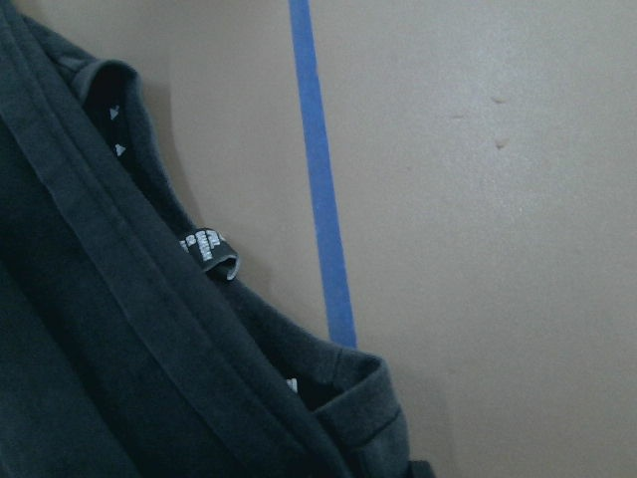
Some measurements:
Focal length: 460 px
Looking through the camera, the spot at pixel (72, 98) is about 20.8 cm away.
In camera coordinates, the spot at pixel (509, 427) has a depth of 15.5 cm.
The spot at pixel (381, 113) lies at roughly 20.2 cm from the camera.
